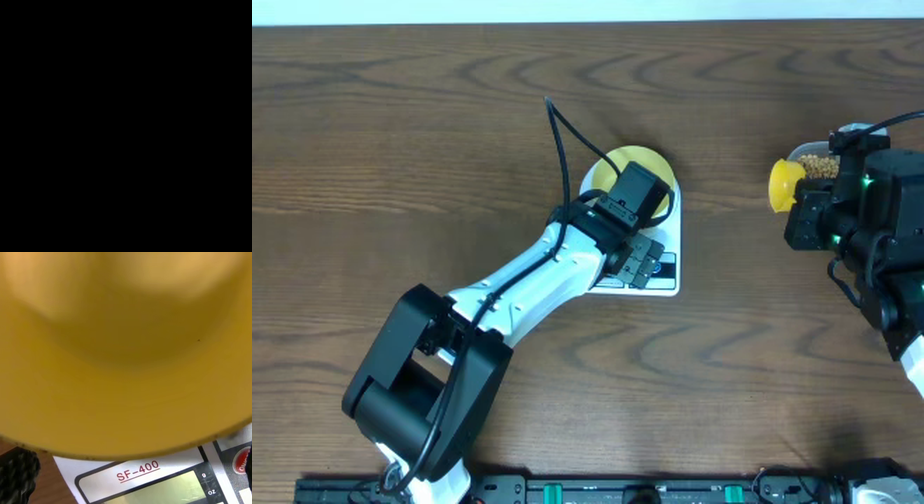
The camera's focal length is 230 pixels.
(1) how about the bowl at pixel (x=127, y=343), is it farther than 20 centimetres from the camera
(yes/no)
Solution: no
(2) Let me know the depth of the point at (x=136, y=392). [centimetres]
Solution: 6.5 centimetres
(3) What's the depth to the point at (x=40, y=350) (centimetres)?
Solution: 7.9 centimetres
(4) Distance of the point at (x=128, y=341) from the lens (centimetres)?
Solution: 8.8 centimetres
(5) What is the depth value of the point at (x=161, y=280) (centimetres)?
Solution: 8.4 centimetres
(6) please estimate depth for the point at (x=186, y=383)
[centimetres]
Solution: 6.1 centimetres
